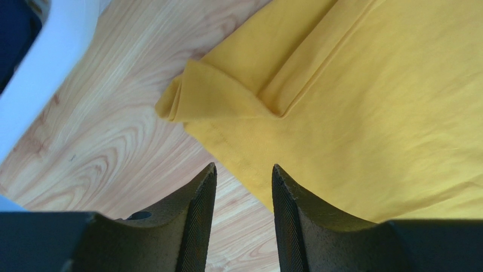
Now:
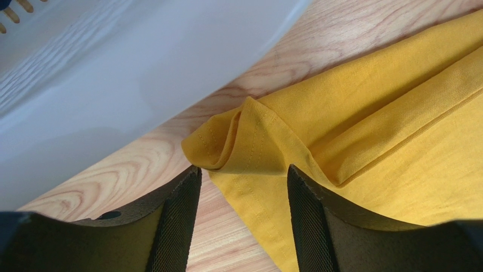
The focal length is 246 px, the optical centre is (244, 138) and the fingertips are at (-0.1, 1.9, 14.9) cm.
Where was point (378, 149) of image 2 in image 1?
[303, 77]
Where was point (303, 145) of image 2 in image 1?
[245, 88]
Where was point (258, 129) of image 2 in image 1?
[202, 85]
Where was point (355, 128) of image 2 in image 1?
[286, 65]
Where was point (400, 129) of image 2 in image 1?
[315, 56]
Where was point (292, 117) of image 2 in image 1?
[232, 66]
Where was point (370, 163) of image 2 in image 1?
[301, 90]
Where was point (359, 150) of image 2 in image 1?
[290, 82]
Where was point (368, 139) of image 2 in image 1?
[296, 71]
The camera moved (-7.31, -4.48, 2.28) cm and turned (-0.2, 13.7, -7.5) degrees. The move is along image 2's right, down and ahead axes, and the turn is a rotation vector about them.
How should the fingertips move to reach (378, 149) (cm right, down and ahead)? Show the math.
Same point in image 1: (303, 77)
Lens distortion: small
Corrected for the turn = (303, 77) rotated by (0.2, -13.7, 7.5) degrees = (250, 82)
Disparity in x = 250 − 378 = -128 px
Pixels from centre = 250 − 244 = 6 px
Depth = (focal length × move right − pixels from centre × move ahead) / disparity = (246 × (-7.31) − 6 × 2.28) / (-128) = (-1798.26 − 13.68) / (-128) = -1811.94 / (-128) = 14.2 cm
Right of the camera = (x − centre x) × depth / focal length = (378 − 244) × 14.2 / 246 = 7.7 cm
Down from the camera = (y − centre y) × depth / focal length = (149 − 138) × 14.2 / 246 = 0.6 cm
From the fingertips = (right, down, depth) − fingertips = (7.7, 0.6, 14.2) − (-0.1, 1.9, 14.9) = (7.8, -1.3, -0.7) cm
Would the fingertips close on that exact spot? no
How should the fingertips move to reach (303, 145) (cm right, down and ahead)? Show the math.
Same point in image 1: (245, 88)
Lens distortion: small
Corrected for the turn = (245, 88) rotated by (0.2, -13.7, 7.5) degrees = (192, 82)
Disparity in x = 192 − 303 = -111 px
Pixels from centre = 192 − 244 = -52 px
Depth = (focal length × move right − pixels from centre × move ahead) / disparity = (246 × (-7.31) − (-52) × 2.28) / (-111) = (-1798.26 − (-118.56)) / (-111) = -1679.7 / (-111) = 15.1 cm
Right of the camera = (x − centre x) × depth / focal length = (303 − 244) × 15.1 / 246 = 3.6 cm
Down from the camera = (y − centre y) × depth / focal length = (145 − 138) × 15.1 / 246 = 0.4 cm
From the fingertips = (right, down, depth) − fingertips = (3.6, 0.4, 15.1) − (-0.1, 1.9, 14.9) = (3.7, -1.5, 0.2) cm
Would the fingertips close on that exact spot? maybe
